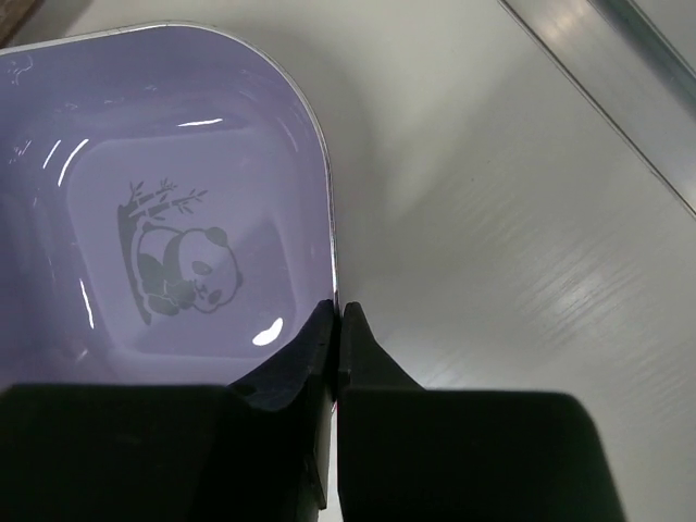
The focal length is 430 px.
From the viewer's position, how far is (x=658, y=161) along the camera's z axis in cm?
14.3

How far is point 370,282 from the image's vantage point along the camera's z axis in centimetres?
16.2

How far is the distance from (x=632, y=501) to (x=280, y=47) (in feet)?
0.72

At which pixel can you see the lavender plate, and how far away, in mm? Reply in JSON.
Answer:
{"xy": [164, 218], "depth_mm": 168}

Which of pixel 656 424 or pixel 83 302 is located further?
pixel 83 302

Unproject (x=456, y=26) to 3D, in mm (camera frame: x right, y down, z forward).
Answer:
(33, -77, 141)

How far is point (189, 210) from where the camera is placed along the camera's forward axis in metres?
0.17

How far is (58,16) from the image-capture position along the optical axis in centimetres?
15.5

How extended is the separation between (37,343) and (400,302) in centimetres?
15.6

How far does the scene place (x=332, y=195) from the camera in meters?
0.16

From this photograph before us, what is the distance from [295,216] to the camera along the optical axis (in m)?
0.16

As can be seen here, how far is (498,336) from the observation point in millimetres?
160

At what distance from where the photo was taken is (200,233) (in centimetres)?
16.7

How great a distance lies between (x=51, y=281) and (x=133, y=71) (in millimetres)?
96

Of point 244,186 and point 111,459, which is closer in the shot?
point 111,459

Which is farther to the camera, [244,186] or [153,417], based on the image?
[244,186]

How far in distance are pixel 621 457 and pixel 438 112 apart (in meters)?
0.15

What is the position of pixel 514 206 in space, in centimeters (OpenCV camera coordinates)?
(5.5, -1.8, 15.0)
